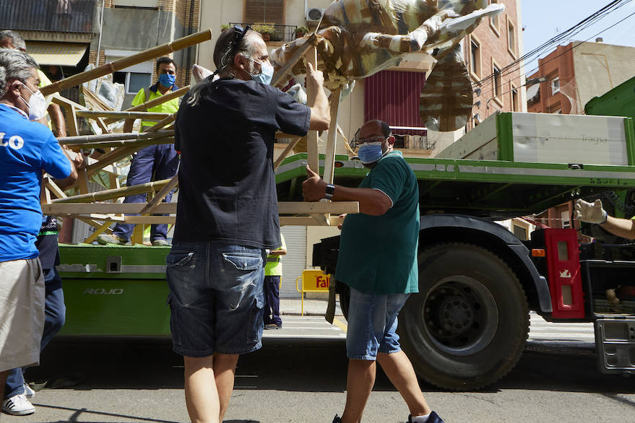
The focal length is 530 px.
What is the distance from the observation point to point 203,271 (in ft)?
6.98

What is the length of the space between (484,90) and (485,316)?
62.5 ft

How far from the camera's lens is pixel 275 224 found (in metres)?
2.29

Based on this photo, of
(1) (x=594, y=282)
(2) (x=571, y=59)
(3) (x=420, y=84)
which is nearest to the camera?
(1) (x=594, y=282)

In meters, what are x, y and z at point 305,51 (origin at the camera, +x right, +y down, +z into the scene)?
(-0.07, -0.86, 2.84)

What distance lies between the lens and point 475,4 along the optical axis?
145 inches

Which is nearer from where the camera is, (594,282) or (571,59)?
(594,282)

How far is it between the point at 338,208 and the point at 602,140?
3033mm

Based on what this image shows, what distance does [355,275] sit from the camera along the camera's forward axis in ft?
9.51

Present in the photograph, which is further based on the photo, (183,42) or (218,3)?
(218,3)

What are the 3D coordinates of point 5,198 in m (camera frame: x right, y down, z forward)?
(-1.27, -0.06, 2.13)

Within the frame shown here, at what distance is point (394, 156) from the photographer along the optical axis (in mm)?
2974

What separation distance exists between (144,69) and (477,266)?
1524cm

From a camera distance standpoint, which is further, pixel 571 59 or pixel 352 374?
pixel 571 59

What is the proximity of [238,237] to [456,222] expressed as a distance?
2643 mm

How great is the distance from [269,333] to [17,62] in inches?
237

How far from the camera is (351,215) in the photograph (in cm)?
316

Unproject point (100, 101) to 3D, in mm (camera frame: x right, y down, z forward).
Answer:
(-1856, -944, 4491)

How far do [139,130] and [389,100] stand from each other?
46.7 ft

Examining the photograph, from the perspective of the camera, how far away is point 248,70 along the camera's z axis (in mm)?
2342

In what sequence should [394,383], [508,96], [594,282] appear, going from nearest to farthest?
[394,383]
[594,282]
[508,96]

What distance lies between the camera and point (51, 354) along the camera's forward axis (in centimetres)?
540

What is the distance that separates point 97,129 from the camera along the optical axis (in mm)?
3797
